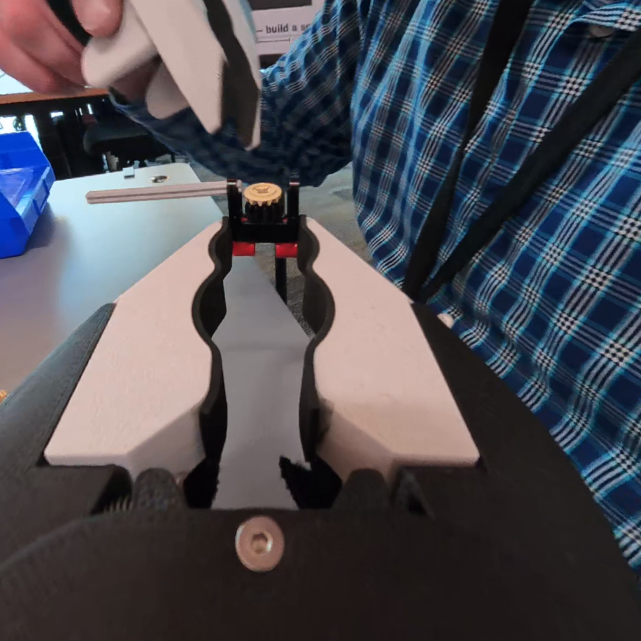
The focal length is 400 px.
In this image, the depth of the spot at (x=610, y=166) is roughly 17.5 cm.
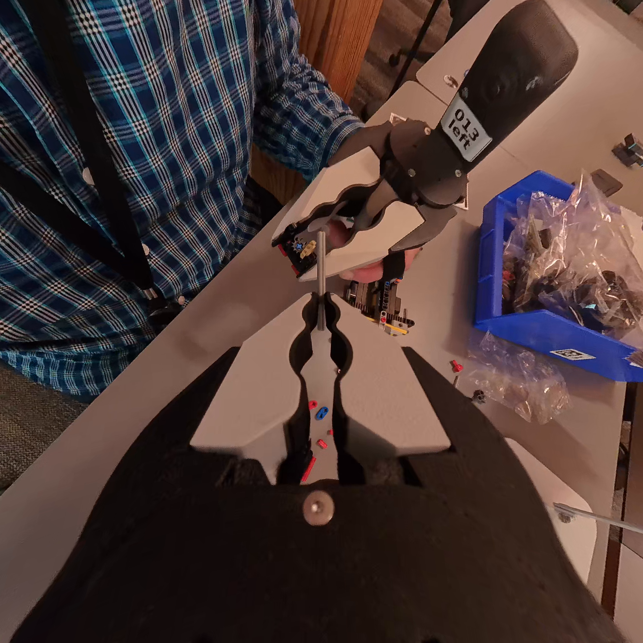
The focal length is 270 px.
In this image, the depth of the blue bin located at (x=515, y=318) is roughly 31.6 cm.
